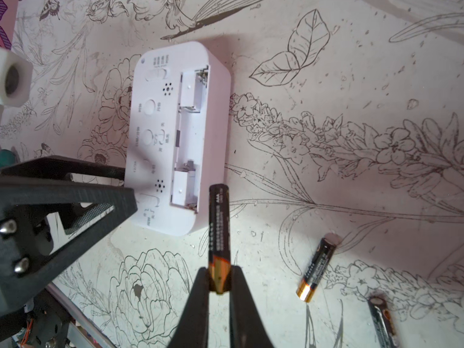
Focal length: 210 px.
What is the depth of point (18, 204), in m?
0.105
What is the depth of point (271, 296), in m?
0.164
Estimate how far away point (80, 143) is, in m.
0.286
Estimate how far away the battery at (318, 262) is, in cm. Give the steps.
True size ≈ 4.4 cm
Opposite edges: (301, 300), (329, 242)
Apparent size = sqrt((329 - 301)^2 + (300 - 242)^2) = 64 px
Depth = focal length * true size / apparent size = 210 * 4.4 / 64 = 14.4 cm
